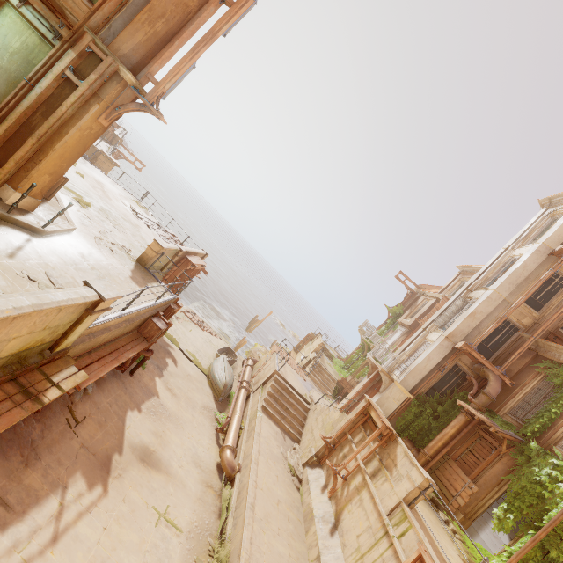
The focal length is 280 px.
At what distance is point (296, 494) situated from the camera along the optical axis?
11.2m

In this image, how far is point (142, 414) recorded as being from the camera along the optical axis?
385 inches

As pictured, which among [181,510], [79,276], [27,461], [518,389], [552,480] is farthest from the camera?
[518,389]

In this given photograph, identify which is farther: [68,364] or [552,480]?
[552,480]

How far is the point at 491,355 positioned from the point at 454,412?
4.10m

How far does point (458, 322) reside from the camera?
1653cm

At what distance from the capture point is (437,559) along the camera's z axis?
689cm

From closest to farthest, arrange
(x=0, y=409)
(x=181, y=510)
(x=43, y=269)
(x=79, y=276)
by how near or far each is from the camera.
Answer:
(x=0, y=409) → (x=43, y=269) → (x=79, y=276) → (x=181, y=510)

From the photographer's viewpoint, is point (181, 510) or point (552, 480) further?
point (552, 480)

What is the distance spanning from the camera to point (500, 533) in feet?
34.9

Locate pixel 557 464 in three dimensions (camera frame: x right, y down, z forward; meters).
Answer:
(10.27, 6.80, 10.48)

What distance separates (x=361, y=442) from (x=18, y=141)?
48.9 ft

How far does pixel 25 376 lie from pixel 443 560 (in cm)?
1089

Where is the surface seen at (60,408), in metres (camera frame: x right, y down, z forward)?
(-5.43, 3.12, 6.91)

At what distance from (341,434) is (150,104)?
1408cm

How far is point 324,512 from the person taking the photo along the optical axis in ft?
33.4

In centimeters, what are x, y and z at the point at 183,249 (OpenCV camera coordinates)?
(-492, -161, 1412)

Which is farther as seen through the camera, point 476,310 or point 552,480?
point 476,310

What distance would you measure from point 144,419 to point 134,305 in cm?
423

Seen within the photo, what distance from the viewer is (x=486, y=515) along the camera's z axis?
11320 millimetres

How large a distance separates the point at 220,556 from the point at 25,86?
12.6 m

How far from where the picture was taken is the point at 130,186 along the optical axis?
7000 cm

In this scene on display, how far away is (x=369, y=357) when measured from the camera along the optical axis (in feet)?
62.2
